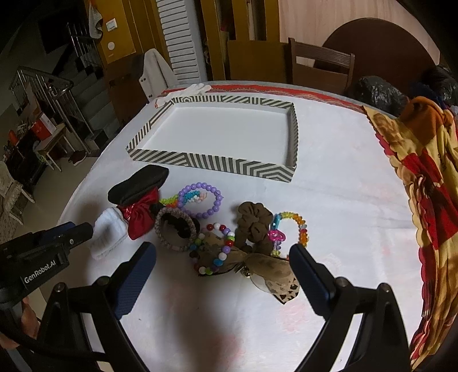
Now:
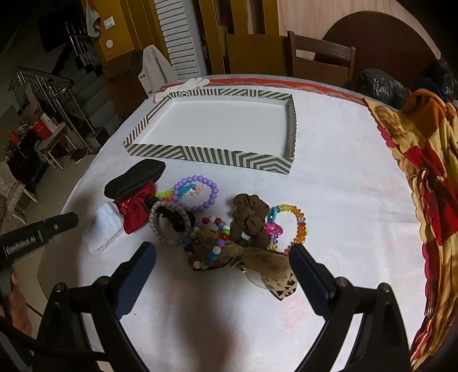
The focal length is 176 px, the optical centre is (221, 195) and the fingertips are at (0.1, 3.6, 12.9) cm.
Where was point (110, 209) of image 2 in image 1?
[114, 215]
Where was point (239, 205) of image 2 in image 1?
[244, 213]
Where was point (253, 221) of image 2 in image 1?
[257, 228]
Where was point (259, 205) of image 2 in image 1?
[263, 212]
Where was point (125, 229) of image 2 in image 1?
[129, 235]
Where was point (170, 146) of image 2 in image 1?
[174, 152]
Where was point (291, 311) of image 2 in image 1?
[292, 315]
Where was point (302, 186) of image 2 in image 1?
[303, 193]
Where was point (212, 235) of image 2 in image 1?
[217, 241]
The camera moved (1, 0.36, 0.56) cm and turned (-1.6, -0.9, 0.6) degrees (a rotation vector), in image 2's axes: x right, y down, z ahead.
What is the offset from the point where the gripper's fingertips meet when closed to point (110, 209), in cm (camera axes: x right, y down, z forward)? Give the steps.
In image 1: (114, 215)
Lens distortion: too large to triangulate
Depth by eye ≈ 22.6 cm
Right of the camera ≈ -16.6 cm
Down from the camera ≈ 2.1 cm
Offset = (right, down, depth) − fingertips = (-16.6, 2.1, 22.6) − (0.1, 3.6, 12.9) = (-16.7, -1.5, 9.7) cm
Between the fingers? no
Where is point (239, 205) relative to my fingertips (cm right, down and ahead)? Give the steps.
In image 1: (244, 213)
Lens distortion: small
Corrected for the turn = (244, 213) rotated by (1.6, 0.9, -0.6) degrees = (247, 208)
Disparity in x = 247 − 239 = 8 px, too small to triangulate
Depth by eye ≈ 20.5 cm
Right of the camera = (x − centre x) × depth / focal length = (239 − 221) × 20.5 / 176 = 2.1 cm
Down from the camera = (y − centre y) × depth / focal length = (205 − 195) × 20.5 / 176 = 1.2 cm
Offset = (right, down, depth) − fingertips = (2.1, 1.2, 20.5) − (0.1, 3.6, 12.9) = (2.0, -2.4, 7.6) cm
Between the fingers? no
